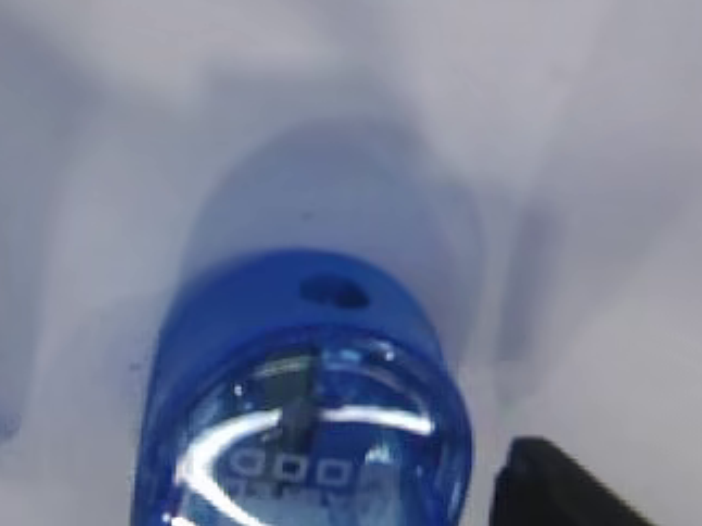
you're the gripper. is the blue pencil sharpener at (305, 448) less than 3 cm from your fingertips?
Yes.

